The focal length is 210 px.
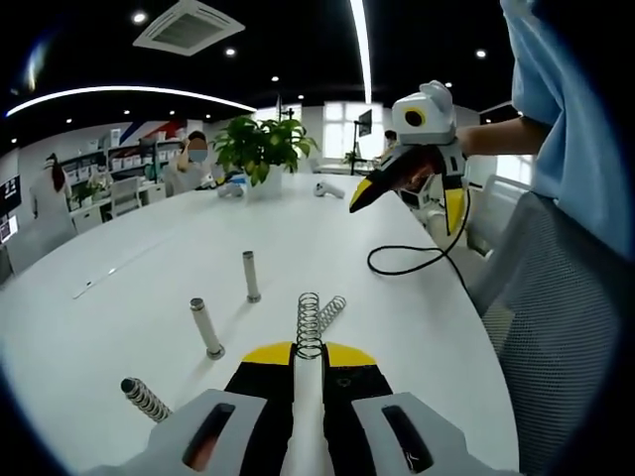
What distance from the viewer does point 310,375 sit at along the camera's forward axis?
0.465 feet

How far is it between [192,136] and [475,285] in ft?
6.230

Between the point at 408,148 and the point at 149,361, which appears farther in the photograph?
the point at 408,148

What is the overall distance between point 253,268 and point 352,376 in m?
0.162

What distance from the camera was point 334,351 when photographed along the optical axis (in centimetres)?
9.6

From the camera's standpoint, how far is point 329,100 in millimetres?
4668

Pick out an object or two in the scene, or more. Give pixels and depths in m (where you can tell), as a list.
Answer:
- potted plant (260, 149): 0.639 m
- spring (309, 319)

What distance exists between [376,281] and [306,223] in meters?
0.261

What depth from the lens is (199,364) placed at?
0.140 meters

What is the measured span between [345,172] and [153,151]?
3.883 metres

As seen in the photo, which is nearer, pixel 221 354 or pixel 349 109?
pixel 221 354

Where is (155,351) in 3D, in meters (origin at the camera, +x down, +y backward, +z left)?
(0.100, -0.140, 0.150)

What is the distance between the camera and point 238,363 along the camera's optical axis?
148 mm

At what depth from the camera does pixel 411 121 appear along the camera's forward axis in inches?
7.91

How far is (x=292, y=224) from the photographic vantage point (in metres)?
0.479

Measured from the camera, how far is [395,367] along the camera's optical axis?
0.470 feet

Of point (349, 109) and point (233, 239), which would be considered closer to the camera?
point (233, 239)

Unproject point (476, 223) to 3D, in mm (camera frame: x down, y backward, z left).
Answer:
(-132, -919, -939)
